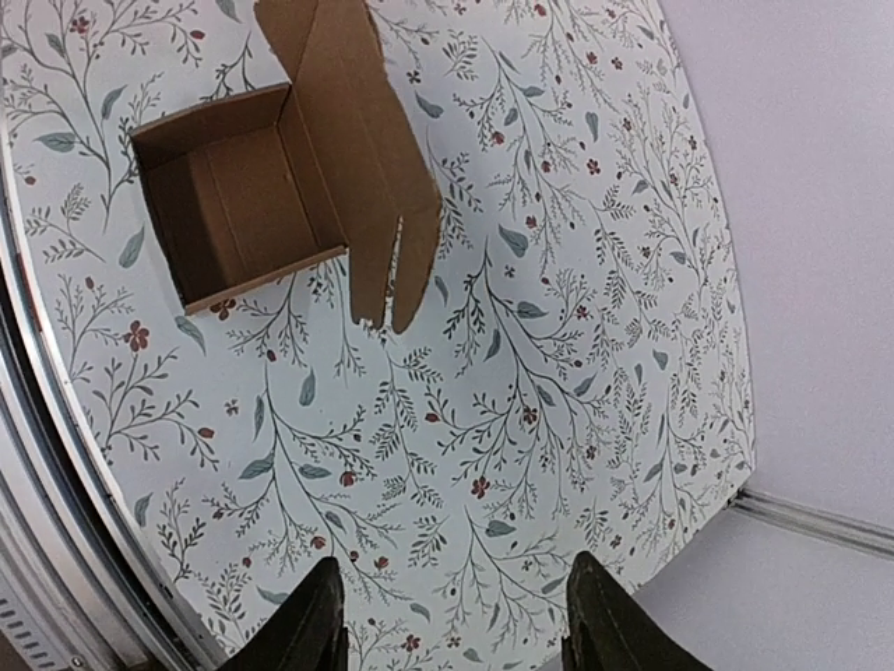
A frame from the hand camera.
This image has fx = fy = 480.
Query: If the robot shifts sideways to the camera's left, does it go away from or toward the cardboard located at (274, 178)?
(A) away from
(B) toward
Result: B
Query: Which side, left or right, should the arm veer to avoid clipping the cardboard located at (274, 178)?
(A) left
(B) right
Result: B
